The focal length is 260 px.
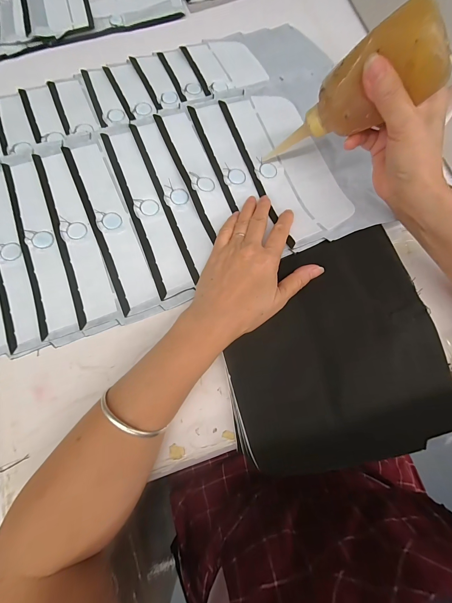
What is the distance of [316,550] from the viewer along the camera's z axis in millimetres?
236

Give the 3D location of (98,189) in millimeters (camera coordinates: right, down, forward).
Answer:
(-155, -138, 323)

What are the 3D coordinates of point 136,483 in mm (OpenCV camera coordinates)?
(-73, 149, 222)

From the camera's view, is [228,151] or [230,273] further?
[228,151]

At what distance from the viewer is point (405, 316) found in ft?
0.831

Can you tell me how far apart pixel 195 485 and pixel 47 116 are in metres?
0.594

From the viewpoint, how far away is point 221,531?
14.73 inches

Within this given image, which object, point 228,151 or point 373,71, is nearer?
point 373,71

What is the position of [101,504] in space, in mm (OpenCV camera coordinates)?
(-92, 150, 202)

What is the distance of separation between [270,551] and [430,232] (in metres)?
0.343

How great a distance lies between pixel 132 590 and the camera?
36.2cm

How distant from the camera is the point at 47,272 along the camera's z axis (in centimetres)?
30.2

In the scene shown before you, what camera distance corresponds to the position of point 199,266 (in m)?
0.296

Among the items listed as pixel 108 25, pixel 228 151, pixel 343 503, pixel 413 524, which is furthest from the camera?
pixel 108 25

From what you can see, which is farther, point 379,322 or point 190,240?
point 190,240

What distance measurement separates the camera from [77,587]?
0.628 ft

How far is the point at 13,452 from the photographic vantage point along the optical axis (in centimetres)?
25.9

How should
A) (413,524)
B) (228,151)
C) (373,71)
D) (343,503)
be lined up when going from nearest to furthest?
(373,71) < (413,524) < (343,503) < (228,151)

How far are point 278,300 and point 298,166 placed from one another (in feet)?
0.631

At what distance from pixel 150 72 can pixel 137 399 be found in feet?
1.454

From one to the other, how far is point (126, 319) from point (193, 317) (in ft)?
0.301

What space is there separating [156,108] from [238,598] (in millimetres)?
533

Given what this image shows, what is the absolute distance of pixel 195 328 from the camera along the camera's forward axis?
9.18 inches
